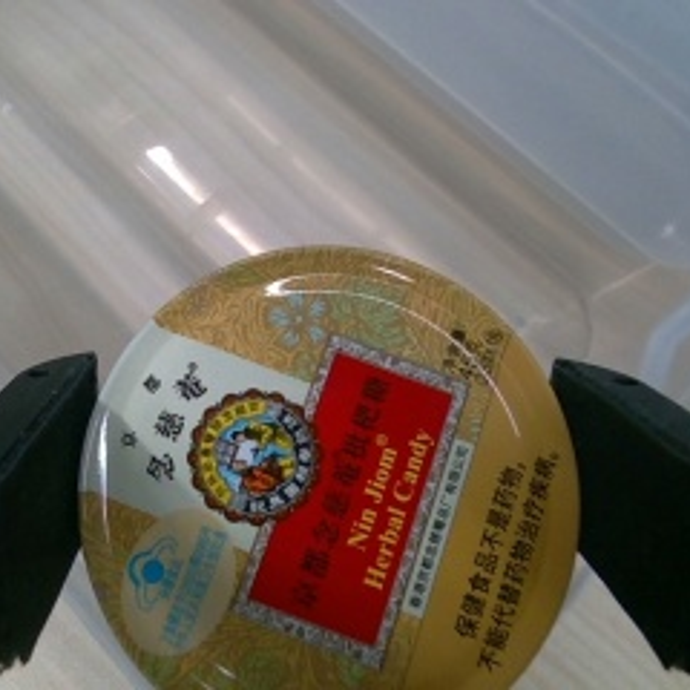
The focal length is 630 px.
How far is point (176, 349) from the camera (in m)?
0.08
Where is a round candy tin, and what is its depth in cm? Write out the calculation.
Pixel: (329, 481)
Endpoints: (84, 467), (573, 467)
Size in the image = 573 - 84 = 489 px
True size ≈ 5.8 cm
Distance from the camera = focal length · true size / size in the image = 630 · 5.8 / 489 = 7.5 cm
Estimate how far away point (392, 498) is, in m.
0.07
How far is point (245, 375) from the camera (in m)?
0.07
